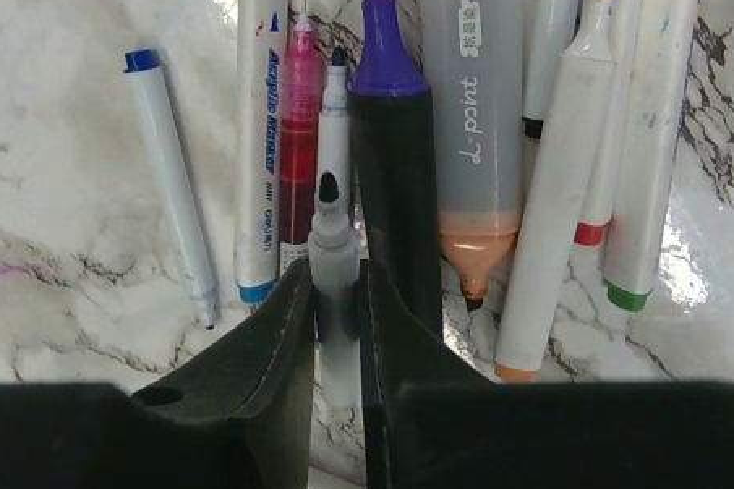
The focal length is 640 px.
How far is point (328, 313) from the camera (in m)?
0.131
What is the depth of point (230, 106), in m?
0.175
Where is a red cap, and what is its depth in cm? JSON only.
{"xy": [588, 235], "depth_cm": 15.8}
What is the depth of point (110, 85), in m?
0.179
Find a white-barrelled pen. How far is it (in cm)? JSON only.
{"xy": [145, 75], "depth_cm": 16.7}
